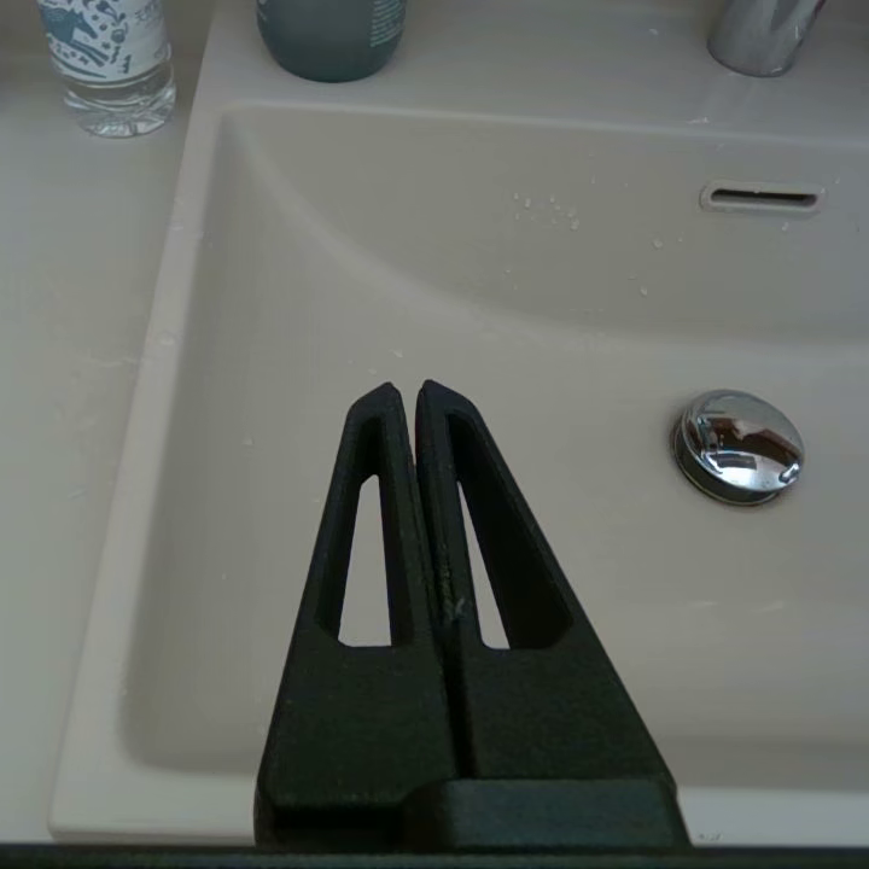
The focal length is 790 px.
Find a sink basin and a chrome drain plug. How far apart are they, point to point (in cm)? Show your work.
Sink basin: pixel (855, 635), depth ≈ 38.6 cm
Chrome drain plug: pixel (738, 444), depth ≈ 43.2 cm
Offset in the image plane ≈ 10.1 cm
Depth offset = 43.2 - 38.6 = 4.6 cm
Total distance = √(offset in the image plane² + depth offset²) = √(10.1² + 4.6²) = 11.1 cm
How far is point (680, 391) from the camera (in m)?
0.465
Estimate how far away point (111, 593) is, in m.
0.240
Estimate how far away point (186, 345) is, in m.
0.296
